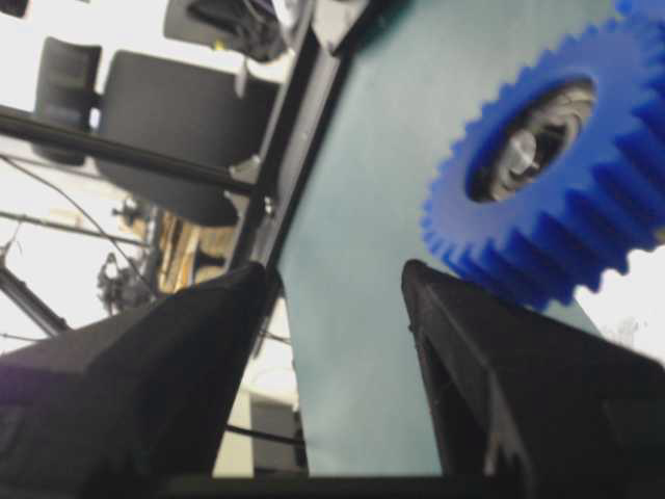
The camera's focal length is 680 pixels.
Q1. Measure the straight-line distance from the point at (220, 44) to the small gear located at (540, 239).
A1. 3160 mm

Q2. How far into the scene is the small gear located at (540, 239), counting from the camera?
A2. 118 mm

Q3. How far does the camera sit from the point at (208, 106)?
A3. 1691 mm

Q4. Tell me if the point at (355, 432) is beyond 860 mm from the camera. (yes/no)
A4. no

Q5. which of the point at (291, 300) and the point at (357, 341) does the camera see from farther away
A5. the point at (291, 300)

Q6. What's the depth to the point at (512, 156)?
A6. 143 mm

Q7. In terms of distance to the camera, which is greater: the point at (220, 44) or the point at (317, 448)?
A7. the point at (220, 44)

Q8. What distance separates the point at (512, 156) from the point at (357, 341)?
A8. 283 mm

